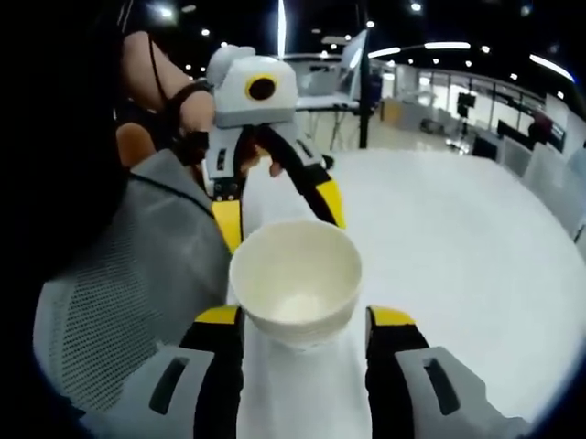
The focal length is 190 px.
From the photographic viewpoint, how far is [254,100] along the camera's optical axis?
136 millimetres

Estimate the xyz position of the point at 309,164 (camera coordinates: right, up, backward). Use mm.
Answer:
(6, 51, -164)

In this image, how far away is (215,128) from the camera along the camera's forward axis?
157mm

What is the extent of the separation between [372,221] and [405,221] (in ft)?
0.196

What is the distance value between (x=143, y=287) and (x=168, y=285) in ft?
0.105

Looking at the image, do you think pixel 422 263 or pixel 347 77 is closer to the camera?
pixel 422 263

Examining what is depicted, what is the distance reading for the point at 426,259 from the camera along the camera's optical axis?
228 mm

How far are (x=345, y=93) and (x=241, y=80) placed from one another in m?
0.506

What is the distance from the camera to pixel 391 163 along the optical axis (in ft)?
1.595

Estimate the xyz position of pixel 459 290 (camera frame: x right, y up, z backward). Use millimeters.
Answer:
(203, -88, -181)

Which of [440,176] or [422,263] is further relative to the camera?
[440,176]

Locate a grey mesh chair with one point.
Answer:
(129, 274)

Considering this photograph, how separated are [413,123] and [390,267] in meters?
5.142

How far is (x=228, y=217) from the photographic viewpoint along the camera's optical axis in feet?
0.436

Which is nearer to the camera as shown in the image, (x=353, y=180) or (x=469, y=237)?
(x=469, y=237)

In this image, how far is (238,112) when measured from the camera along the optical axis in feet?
0.467

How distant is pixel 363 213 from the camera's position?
31.4 centimetres

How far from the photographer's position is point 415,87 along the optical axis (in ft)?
10.951
